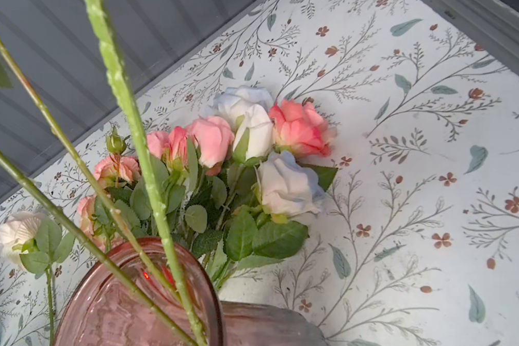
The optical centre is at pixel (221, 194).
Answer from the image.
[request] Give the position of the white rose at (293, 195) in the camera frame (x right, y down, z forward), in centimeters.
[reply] (8.0, 0.2, 32.6)
